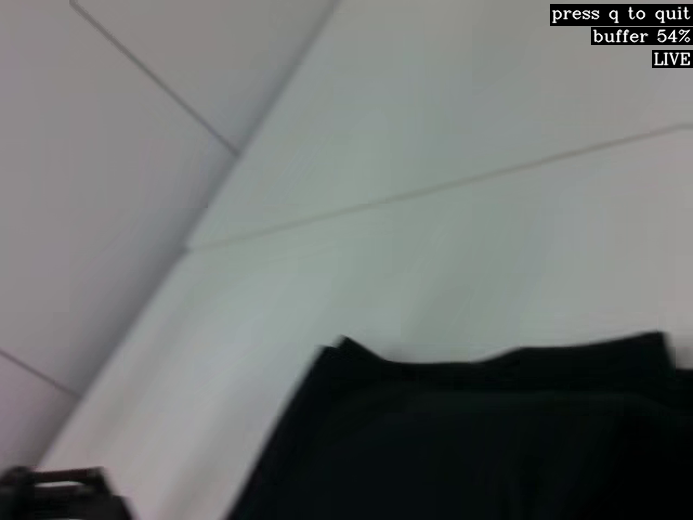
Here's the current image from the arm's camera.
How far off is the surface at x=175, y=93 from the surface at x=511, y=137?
That's roughly 0.579 m.
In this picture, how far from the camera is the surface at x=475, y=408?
0.326 m or so.
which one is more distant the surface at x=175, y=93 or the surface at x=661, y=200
Probably the surface at x=175, y=93.
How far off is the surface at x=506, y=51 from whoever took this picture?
Its depth is about 0.578 m.
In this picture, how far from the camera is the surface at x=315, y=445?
Roughly 0.401 m.
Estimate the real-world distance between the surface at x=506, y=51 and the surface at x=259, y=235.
The distance is about 0.312 m.
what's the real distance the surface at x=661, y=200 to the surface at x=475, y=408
roughly 0.149 m
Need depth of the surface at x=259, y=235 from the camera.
It's about 0.711 m away.
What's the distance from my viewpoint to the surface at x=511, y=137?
0.487 m.
